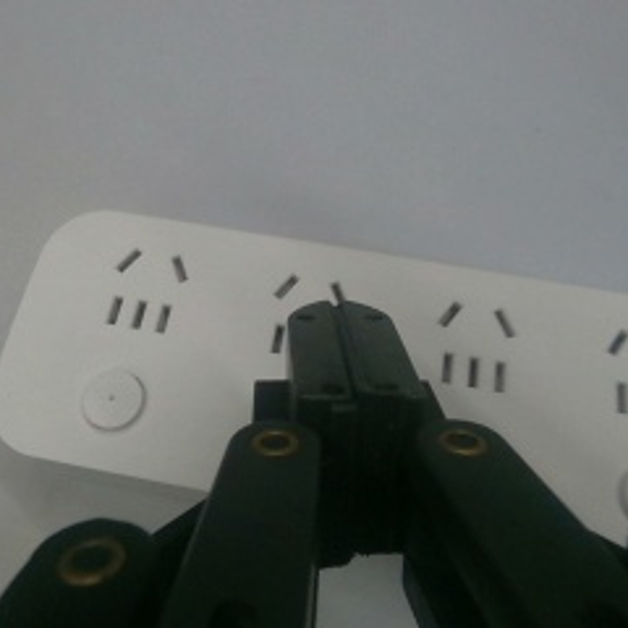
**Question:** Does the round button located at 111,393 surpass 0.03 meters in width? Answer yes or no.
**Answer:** No.

